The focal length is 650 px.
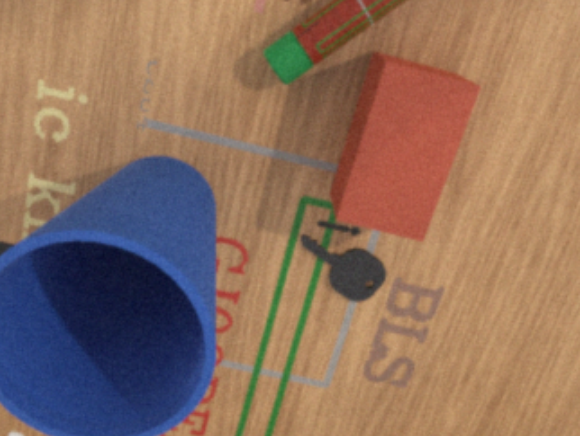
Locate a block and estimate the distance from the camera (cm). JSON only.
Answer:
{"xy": [400, 146], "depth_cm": 24.2}

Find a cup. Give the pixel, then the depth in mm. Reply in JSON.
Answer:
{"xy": [105, 310], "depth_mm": 241}

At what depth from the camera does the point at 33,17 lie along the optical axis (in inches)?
10.07

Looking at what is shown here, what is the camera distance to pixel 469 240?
0.956 feet

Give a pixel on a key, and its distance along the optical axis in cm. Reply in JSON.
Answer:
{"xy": [350, 271], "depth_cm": 29.3}

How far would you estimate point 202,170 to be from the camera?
0.913 feet

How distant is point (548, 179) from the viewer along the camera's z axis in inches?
11.11

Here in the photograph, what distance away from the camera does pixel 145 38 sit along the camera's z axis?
0.259m

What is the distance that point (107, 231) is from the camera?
0.167 metres
